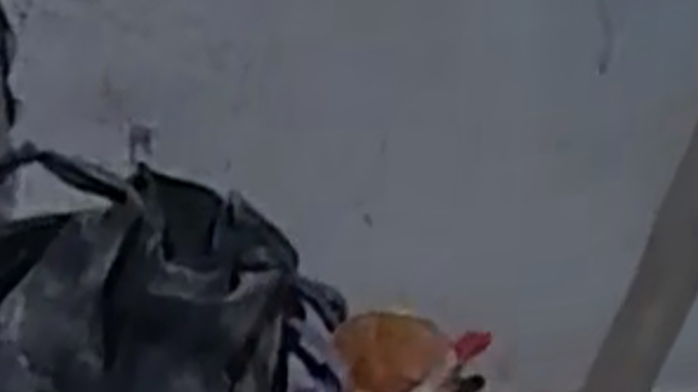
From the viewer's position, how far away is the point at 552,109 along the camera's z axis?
1173mm

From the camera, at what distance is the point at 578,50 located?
3.639ft

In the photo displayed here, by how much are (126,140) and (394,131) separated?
21.2 centimetres

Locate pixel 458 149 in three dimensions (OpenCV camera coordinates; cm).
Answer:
(8.8, -3.7, 120.6)

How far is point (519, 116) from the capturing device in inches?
46.09

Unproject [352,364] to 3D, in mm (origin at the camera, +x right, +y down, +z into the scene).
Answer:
(3, 138, 1222)

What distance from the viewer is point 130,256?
924 millimetres

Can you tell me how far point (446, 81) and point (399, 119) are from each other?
0.051 metres

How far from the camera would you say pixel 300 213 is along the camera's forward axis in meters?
1.256

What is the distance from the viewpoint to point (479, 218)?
4.268 feet

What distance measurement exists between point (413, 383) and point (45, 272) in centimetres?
33.2

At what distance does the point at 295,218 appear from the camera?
49.67 inches

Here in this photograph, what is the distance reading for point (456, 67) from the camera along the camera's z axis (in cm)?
110.1

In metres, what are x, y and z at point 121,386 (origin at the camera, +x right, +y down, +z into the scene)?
(-0.146, 0.122, 0.959)

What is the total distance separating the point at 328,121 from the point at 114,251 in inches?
10.57

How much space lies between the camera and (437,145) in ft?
3.928

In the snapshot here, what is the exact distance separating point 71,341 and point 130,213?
0.340 ft
